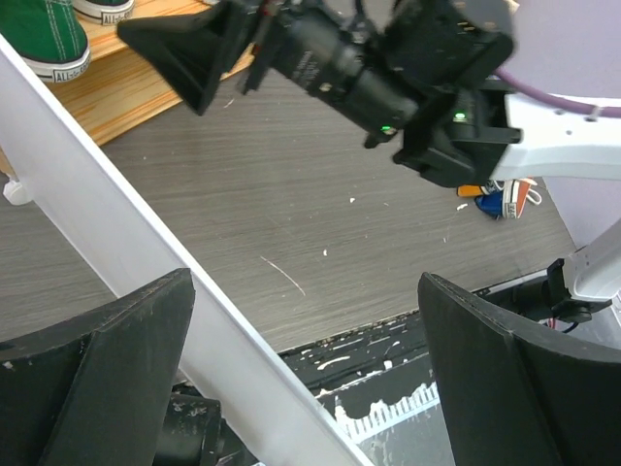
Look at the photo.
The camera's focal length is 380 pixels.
The lateral move that lines the hand up with the green shoe at pixel [42, 29] is 0.209 m to the left.
The axial distance from the jaws to the green shoe at pixel [42, 29] is 0.229 m.
